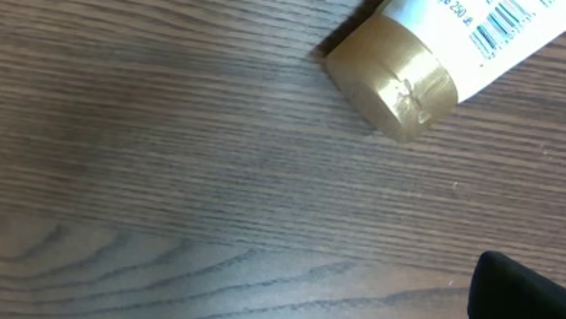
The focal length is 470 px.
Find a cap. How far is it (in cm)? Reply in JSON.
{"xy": [391, 76], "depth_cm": 16.8}
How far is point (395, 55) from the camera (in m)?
0.167
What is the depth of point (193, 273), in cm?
23.5
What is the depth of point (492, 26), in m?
0.167
